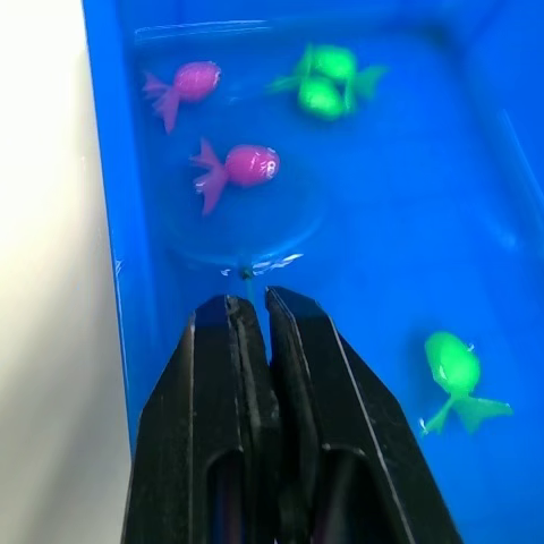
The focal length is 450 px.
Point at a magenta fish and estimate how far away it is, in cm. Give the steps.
Pixel: (197, 78)
Edges: (153, 105), (218, 67)
Size in the image = √((218 − 153)² + (105 − 67)²) = 75 px
Physical size ≈ 3.5 cm
Depth = focal length × physical size / size in the image = 450 × 3.5 / 75 = 21.0 cm
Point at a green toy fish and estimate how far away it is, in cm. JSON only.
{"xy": [333, 62], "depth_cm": 20.8}
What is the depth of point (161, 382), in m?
0.066
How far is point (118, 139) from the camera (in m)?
0.127
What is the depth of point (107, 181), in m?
0.118
